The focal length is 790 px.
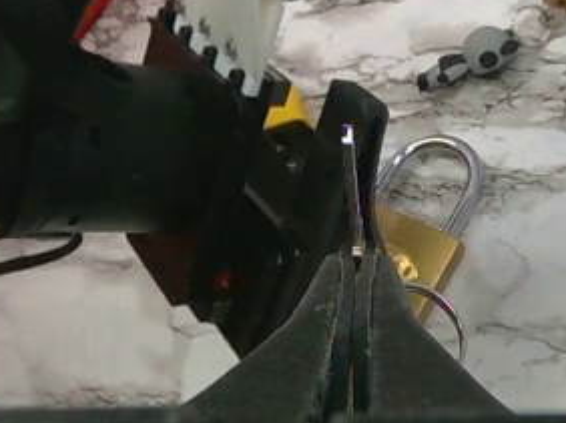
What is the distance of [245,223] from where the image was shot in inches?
10.77

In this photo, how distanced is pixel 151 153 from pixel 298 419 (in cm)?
18.1

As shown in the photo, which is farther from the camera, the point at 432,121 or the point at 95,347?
the point at 95,347

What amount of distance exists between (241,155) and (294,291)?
0.152ft

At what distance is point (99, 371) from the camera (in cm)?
44.7

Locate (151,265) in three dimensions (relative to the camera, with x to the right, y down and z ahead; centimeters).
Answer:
(-4.7, 1.9, 29.8)

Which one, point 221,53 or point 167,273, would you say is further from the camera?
point 167,273

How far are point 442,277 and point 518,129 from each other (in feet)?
0.295

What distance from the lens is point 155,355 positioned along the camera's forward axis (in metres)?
0.433

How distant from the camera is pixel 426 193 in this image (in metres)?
0.397

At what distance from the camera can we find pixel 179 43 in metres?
0.279

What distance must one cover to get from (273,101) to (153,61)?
0.067 metres

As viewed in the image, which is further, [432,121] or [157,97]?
[432,121]

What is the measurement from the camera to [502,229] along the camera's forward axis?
0.366 meters

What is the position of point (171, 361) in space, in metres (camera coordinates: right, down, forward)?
(-0.056, 0.078, 0.426)

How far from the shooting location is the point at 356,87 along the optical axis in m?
0.244

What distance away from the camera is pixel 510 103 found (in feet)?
1.301
